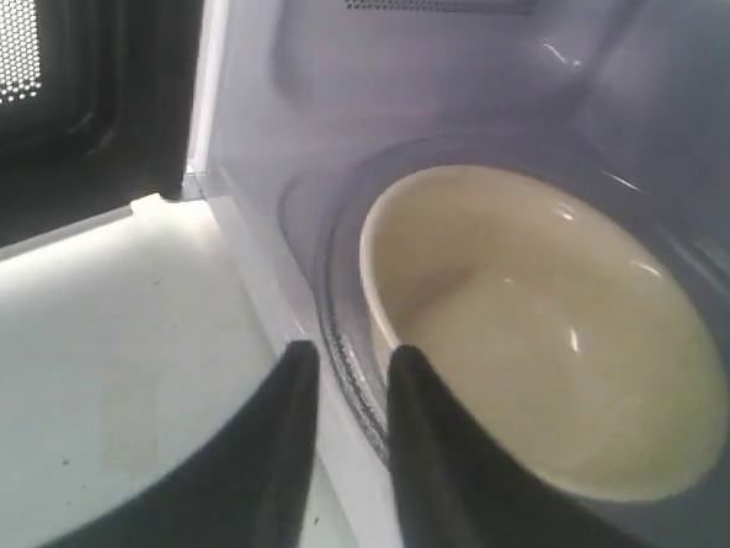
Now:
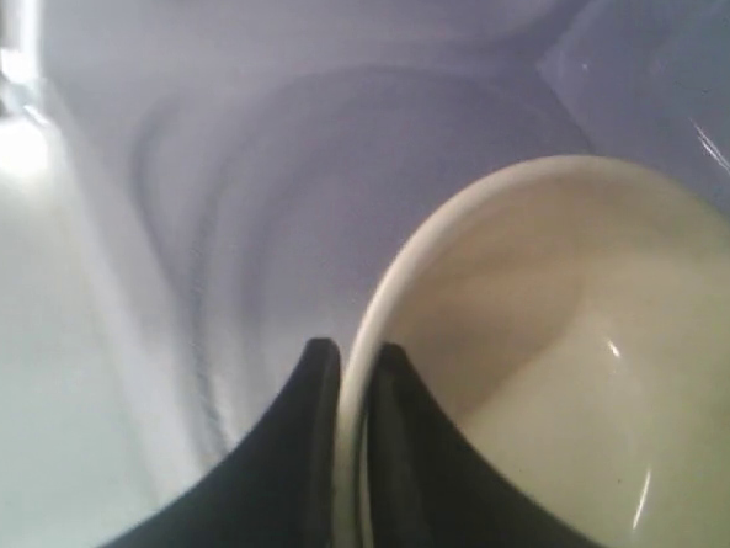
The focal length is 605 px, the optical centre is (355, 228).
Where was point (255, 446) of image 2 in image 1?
on the gripper
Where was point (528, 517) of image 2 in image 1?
on the gripper
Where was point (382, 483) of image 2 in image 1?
on the gripper
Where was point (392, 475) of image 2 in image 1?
on the gripper
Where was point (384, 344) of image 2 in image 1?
on the gripper
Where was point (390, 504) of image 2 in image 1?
on the gripper
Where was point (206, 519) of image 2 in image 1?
on the gripper
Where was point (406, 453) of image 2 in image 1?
on the gripper
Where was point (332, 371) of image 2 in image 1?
on the gripper
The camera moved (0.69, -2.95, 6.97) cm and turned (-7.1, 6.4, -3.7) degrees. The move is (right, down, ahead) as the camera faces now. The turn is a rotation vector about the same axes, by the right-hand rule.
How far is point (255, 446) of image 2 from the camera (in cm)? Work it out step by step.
Same point in image 1: it moves with the camera, so can't triangulate
Estimated depth ≈ 8.0 cm
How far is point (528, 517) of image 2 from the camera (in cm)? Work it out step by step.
Same point in image 1: it moves with the camera, so can't triangulate
Estimated depth ≈ 6.5 cm
